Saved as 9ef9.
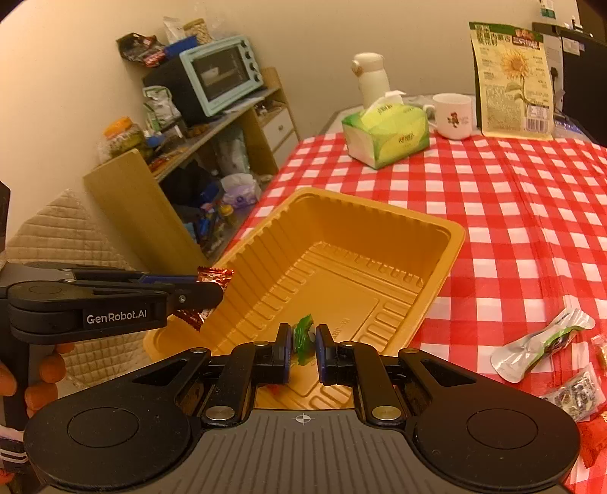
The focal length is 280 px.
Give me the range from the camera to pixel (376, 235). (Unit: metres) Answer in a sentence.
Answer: It's about 0.305m away.
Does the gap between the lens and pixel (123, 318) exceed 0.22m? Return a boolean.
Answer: false
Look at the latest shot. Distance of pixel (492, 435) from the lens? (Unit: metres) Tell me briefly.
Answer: Depth: 0.042m.
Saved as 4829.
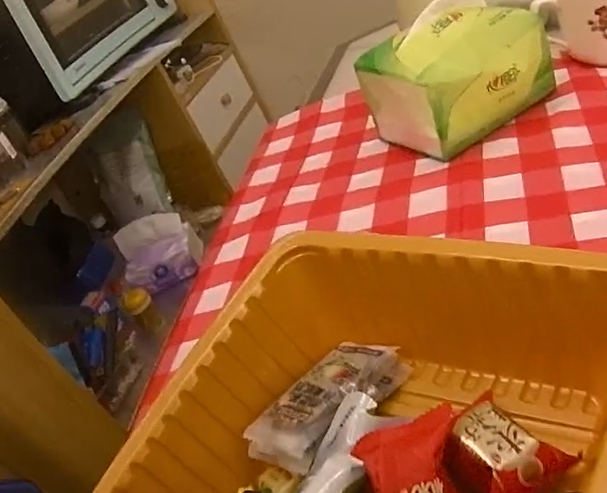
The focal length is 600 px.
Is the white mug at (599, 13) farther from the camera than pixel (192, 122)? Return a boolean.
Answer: false
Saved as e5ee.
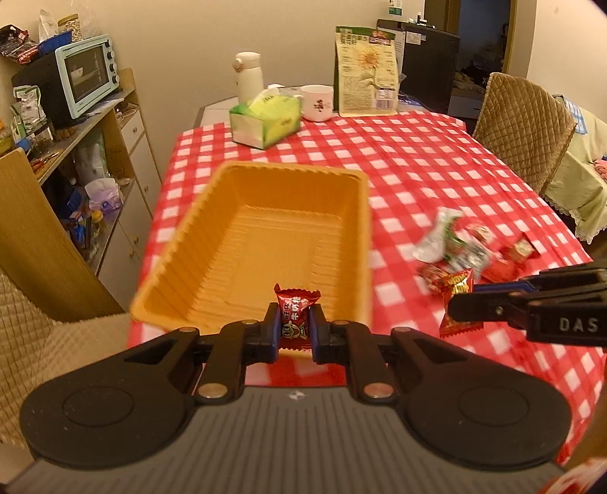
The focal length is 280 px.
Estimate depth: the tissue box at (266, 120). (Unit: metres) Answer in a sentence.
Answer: That's 0.523m.
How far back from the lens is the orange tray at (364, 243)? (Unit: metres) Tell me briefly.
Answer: 0.282m or so.
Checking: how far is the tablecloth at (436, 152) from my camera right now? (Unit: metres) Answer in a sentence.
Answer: I'd say 0.573m.
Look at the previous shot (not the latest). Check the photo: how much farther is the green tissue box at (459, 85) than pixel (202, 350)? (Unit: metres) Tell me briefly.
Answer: 0.134m more distance.
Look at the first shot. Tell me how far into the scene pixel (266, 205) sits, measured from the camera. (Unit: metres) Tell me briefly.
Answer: 0.482m from the camera.
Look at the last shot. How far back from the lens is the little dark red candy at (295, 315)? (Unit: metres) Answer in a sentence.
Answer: That's 0.141m.
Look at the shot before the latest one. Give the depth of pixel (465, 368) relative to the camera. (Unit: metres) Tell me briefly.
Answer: 0.295m, roughly.
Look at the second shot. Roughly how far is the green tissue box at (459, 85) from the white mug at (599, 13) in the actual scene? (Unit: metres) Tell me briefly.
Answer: roughly 0.166m
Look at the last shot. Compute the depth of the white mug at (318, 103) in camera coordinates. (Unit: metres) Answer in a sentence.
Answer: It's roughly 0.629m from the lens.
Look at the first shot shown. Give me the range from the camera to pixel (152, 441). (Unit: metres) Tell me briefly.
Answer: Roughly 0.043m from the viewpoint.
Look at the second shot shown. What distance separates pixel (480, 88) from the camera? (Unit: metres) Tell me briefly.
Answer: 0.439m.
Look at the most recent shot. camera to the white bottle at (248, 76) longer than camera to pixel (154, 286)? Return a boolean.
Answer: true
